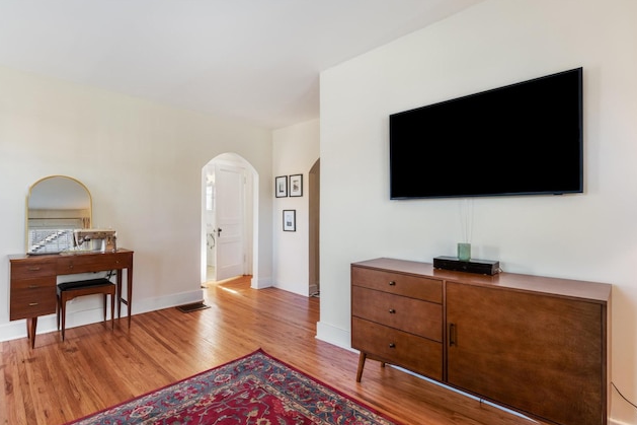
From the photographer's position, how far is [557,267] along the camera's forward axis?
1792 mm

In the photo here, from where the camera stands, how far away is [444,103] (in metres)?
2.21

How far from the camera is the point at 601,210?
5.48ft

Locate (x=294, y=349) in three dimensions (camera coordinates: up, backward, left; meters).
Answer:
(-1.24, -2.82, 0.22)

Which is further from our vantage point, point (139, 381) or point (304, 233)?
point (304, 233)

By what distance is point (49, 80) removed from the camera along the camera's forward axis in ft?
10.5

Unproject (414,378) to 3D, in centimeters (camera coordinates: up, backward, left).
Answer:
(-124, -232, -72)

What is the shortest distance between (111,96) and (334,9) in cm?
292

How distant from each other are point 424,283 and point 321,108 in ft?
6.52

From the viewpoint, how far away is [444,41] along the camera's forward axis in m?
2.26

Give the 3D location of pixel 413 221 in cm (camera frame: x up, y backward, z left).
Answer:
(-7, -242, -74)

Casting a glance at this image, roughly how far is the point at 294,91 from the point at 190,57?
1176 mm

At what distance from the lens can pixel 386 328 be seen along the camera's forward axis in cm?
210

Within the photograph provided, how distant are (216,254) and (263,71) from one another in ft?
11.5

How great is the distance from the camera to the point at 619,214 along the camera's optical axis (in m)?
1.62

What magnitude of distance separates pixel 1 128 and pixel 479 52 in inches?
165

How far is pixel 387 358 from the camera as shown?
2.10 metres

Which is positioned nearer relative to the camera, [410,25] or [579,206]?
[579,206]

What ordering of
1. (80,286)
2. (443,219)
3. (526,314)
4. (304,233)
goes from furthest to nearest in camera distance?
(304,233)
(80,286)
(443,219)
(526,314)

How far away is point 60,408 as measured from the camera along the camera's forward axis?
6.40ft

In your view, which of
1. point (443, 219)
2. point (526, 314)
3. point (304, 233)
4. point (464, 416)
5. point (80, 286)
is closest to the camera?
point (526, 314)

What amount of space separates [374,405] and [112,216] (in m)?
3.41

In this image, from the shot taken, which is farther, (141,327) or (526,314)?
(141,327)
